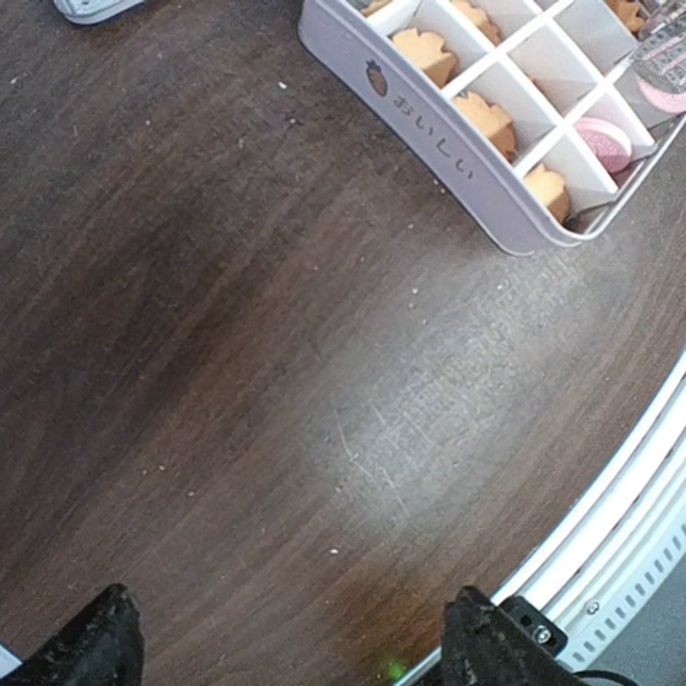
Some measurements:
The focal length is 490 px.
1. Find the left/right offset of the pink cookie @ (x=604, y=137) relative to the tips of the gripper. Give it in cm. Tell me briefly.
15.8 centimetres right, roughly.
2. What's the along-axis gap between the gripper tips and the pink cookie @ (x=604, y=137)? Give it in cm. Tell me briefly.
About 16.3 centimetres along the axis.
3. wrist camera vertical offset from the gripper's centerline to the pink cookie @ (x=604, y=137)
Give it in cm. Tell me briefly.
Approximately 11.1 centimetres up.
